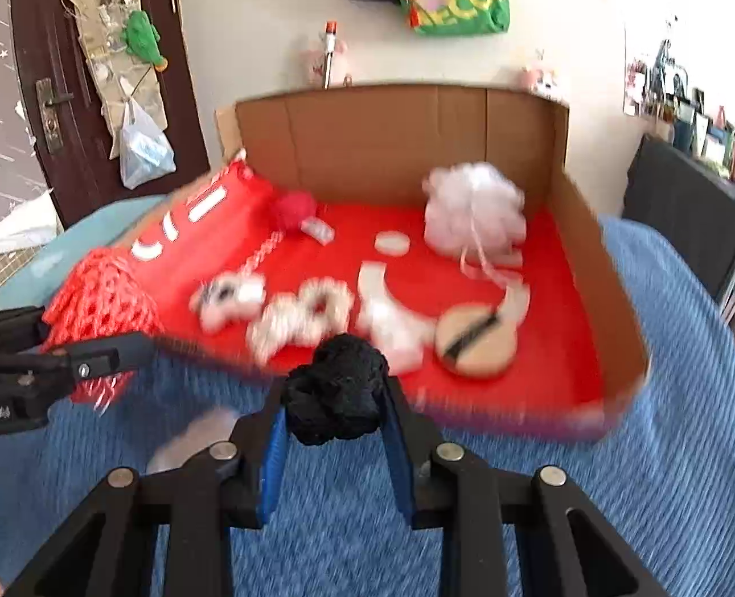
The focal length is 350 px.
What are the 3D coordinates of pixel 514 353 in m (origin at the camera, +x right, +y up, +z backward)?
(0.089, -0.033, -0.196)

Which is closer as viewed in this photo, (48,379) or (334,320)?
(48,379)

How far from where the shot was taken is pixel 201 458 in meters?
0.070

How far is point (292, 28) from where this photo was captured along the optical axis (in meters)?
0.975

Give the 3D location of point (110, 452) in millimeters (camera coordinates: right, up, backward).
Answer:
(-156, -97, -157)

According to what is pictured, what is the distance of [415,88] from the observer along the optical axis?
288 mm

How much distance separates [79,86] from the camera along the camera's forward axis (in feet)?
2.264

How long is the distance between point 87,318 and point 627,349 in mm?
250

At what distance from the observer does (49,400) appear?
8.4 centimetres

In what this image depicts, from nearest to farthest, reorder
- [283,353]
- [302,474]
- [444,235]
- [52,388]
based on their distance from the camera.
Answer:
[52,388]
[302,474]
[283,353]
[444,235]

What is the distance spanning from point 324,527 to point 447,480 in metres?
0.096

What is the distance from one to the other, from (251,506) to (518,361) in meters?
0.181

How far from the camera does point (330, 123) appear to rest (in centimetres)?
33.1

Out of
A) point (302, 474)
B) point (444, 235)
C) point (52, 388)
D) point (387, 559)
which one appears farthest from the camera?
point (444, 235)

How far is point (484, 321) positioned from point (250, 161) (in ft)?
1.072

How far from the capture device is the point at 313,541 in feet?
0.425

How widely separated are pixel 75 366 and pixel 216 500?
10.4 cm

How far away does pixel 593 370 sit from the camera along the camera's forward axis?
16.2cm

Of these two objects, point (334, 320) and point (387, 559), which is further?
point (334, 320)

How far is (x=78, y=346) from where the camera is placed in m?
0.110

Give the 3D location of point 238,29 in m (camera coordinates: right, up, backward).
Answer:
(-0.476, 1.070, -1.003)

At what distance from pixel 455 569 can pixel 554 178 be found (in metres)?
0.330

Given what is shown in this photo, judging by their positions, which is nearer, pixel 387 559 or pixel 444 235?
pixel 387 559
